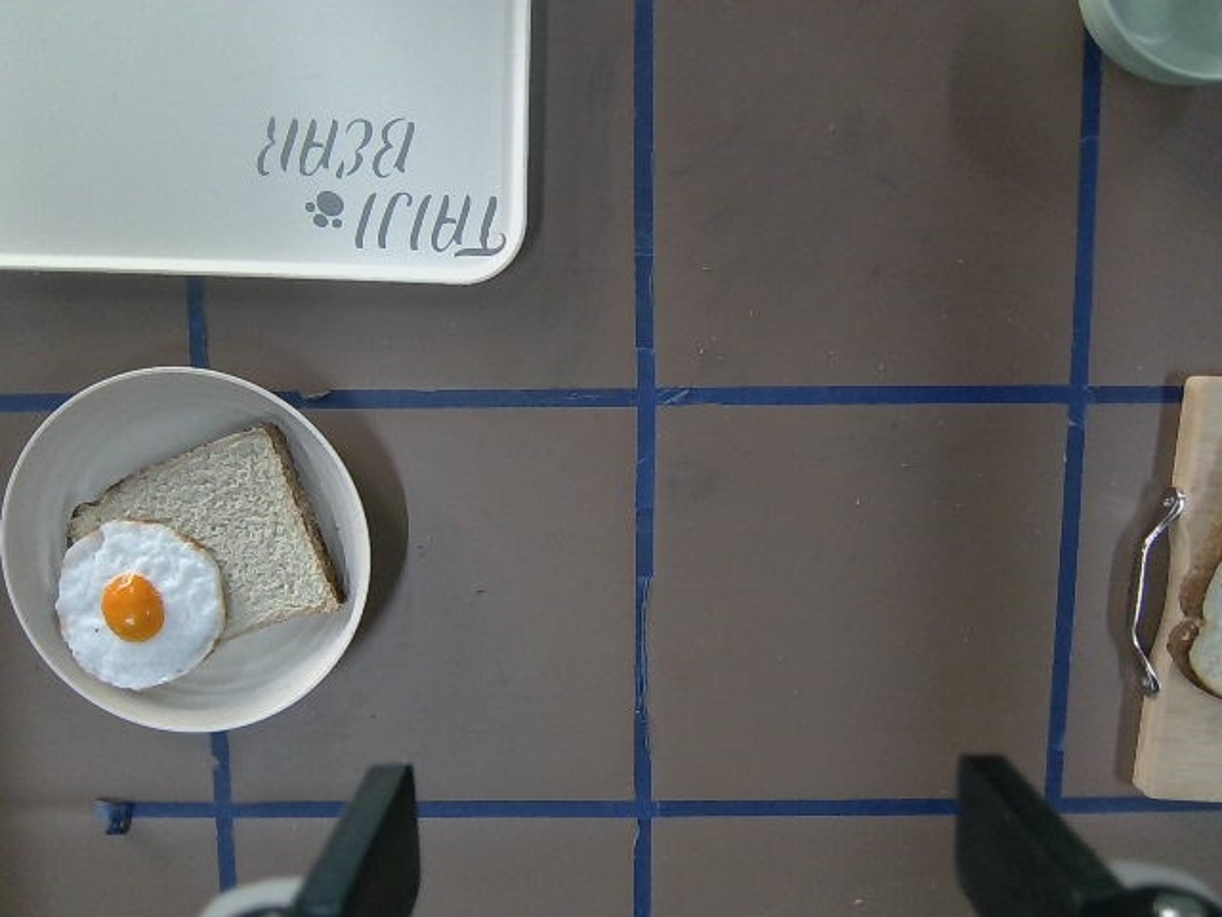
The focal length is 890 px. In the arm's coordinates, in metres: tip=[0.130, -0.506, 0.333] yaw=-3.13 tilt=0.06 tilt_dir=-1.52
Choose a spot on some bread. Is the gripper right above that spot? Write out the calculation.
Bread: at (231, 495)
Going straight down, the gripper lands at: (640, 529)
Error right in the picture: about -0.220 m
Error up in the picture: about 0.026 m
Picture right, in the arm's axes = (cos(yaw), sin(yaw)) = (cos(-3.13), sin(-3.13)) = (-1.000, -0.012)
Picture up, in the arm's axes = (-sin(yaw), cos(yaw)) = (0.012, -1.000)
Move = error right * picture right + error up * picture up = -0.220 * (-1.000, -0.012) + 0.026 * (0.012, -1.000) = (0.220, -0.023) m
New position = tip + move = (0.130, -0.506) + (0.220, -0.023) = (0.350, -0.529) m
Distance to move = sqrt(0.220^2 + (-0.023)^2) = 0.221 m
Lined up (within 0.02 m)? 0.221 >= 0.02, so no
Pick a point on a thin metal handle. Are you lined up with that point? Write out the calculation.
Thin metal handle: at (1173, 501)
Going straight down, the gripper lands at: (640, 529)
Error right in the picture: about 0.296 m
Error up in the picture: about 0.010 m
Picture right, in the arm's axes = (cos(yaw), sin(yaw)) = (cos(-3.13), sin(-3.13)) = (-1.000, -0.012)
Picture up, in the arm's axes = (-sin(yaw), cos(yaw)) = (0.012, -1.000)
Move = error right * picture right + error up * picture up = 0.296 * (-1.000, -0.012) + 0.010 * (0.012, -1.000) = (-0.296, -0.014) m
New position = tip + move = (0.130, -0.506) + (-0.296, -0.014) = (-0.166, -0.520) m
Distance to move = sqrt((-0.296)^2 + (-0.014)^2) = 0.296 m
Lined up (within 0.02 m)? 0.296 >= 0.02, so no
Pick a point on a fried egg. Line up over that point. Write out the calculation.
Fried egg: at (142, 597)
Going straight down, the gripper lands at: (640, 529)
Error right in the picture: about -0.266 m
Error up in the picture: about -0.027 m
Picture right, in the arm's axes = (cos(yaw), sin(yaw)) = (cos(-3.13), sin(-3.13)) = (-1.000, -0.012)
Picture up, in the arm's axes = (-sin(yaw), cos(yaw)) = (0.012, -1.000)
Move = error right * picture right + error up * picture up = -0.266 * (-1.000, -0.012) + (-0.027) * (0.012, -1.000) = (0.266, 0.030) m
New position = tip + move = (0.130, -0.506) + (0.266, 0.030) = (0.396, -0.476) m
Distance to move = sqrt(0.266^2 + 0.030^2) = 0.268 m
Lined up to begin with (within 0.02 m)? 0.268 >= 0.02, so no
